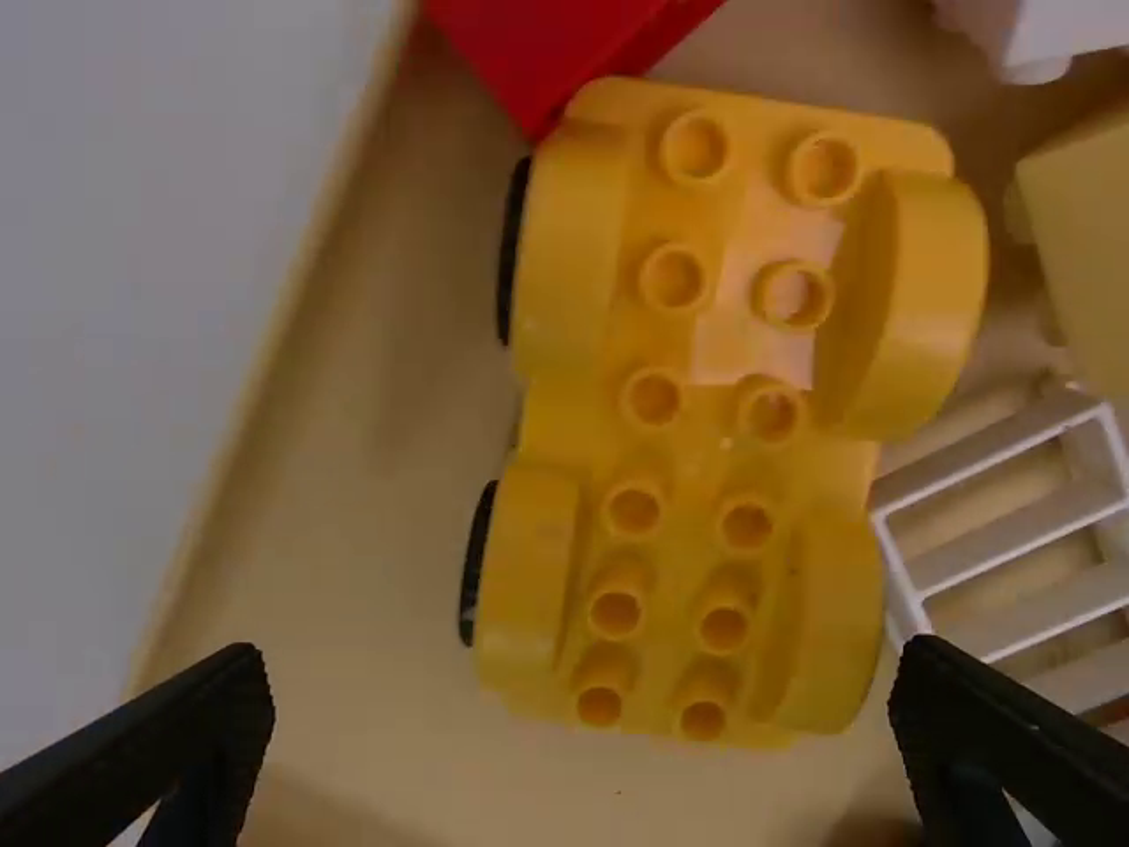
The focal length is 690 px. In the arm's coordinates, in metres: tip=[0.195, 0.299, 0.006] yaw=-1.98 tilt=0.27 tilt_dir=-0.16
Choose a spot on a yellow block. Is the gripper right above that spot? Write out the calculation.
Yellow block: pixel (1084, 246)
Going straight down, the gripper lands at: (583, 680)
Gap right in the image ≈ 0.065 m
Gap up in the image ≈ 0.059 m
Image right, in the arm's axes = (cos(yaw), sin(yaw)) = (cos(-1.98), sin(-1.98)) = (-0.398, -0.917)
Image up, in the arm's axes = (-sin(yaw), cos(yaw)) = (0.917, -0.398)
Move = gap right * image right + gap up * image up = 0.065 * (-0.398, -0.917) + 0.059 * (0.917, -0.398) = (0.028, -0.083) m
Target = tip + move = (0.195, 0.299) + (0.028, -0.083) = (0.223, 0.216) m
Length of the move = sqrt(0.028^2 + (-0.083)^2) = 0.088 m
Lined up (within 0.02 m)? 0.088 >= 0.02, so no
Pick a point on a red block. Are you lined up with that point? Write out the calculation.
Red block: pixel (565, 37)
Going straight down, the gripper lands at: (583, 680)
Gap right in the image ≈ -0.001 m
Gap up in the image ≈ 0.081 m
Image right, in the arm's axes = (cos(yaw), sin(yaw)) = (cos(-1.98), sin(-1.98)) = (-0.398, -0.917)
Image up, in the arm's axes = (-sin(yaw), cos(yaw)) = (0.917, -0.398)
Move = gap right * image right + gap up * image up = -0.001 * (-0.398, -0.917) + 0.081 * (0.917, -0.398) = (0.075, -0.031) m
Target = tip + move = (0.195, 0.299) + (0.075, -0.031) = (0.270, 0.268) m
Length of the move = sqrt(0.075^2 + (-0.031)^2) = 0.081 m
Lined up (within 0.02 m)? 0.081 >= 0.02, so no
